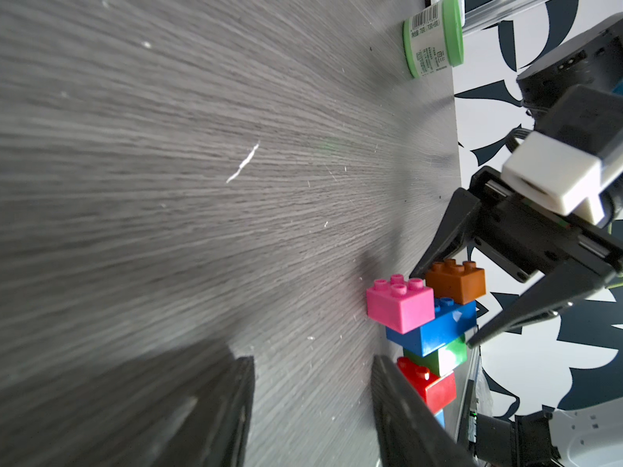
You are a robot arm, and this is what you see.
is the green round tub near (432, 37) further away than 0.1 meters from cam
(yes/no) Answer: yes
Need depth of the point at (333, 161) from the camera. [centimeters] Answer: 15.4
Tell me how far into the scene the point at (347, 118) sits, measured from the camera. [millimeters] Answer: 172
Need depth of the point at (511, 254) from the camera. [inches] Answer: 8.2
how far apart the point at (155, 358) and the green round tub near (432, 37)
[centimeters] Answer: 35.1
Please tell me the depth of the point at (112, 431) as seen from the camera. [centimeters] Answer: 6.3
